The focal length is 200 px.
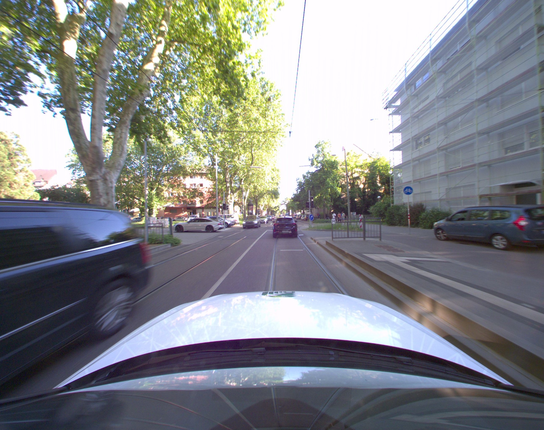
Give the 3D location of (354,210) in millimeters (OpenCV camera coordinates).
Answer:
(17885, -769, 46054)

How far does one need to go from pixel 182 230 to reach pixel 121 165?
33.1 feet

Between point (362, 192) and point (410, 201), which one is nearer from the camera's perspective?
point (410, 201)

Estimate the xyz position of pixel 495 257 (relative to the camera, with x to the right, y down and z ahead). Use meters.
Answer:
(6.54, 1.27, 6.06)

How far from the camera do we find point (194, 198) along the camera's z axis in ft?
182

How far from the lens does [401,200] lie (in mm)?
21048

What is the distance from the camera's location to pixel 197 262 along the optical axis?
694cm

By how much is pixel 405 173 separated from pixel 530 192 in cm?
1168

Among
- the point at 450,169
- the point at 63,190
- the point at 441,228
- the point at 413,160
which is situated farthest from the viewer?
the point at 63,190

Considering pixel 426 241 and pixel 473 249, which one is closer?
pixel 473 249

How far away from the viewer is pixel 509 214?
730 cm

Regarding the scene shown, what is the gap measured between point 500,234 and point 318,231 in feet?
35.0

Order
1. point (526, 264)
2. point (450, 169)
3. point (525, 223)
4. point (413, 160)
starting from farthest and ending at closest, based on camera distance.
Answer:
point (413, 160) > point (450, 169) > point (525, 223) > point (526, 264)

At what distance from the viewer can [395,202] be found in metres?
22.0

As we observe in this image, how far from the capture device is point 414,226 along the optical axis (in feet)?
59.0

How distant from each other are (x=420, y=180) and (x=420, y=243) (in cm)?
1230

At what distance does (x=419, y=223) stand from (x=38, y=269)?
2162 centimetres

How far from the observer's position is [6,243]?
1740 millimetres

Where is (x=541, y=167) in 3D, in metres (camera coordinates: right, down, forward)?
(13.65, -2.35, 10.45)

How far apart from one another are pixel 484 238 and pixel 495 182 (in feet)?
24.4

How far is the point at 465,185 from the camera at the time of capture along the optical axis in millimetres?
14980

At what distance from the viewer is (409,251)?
269 inches

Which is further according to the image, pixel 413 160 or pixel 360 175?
pixel 360 175
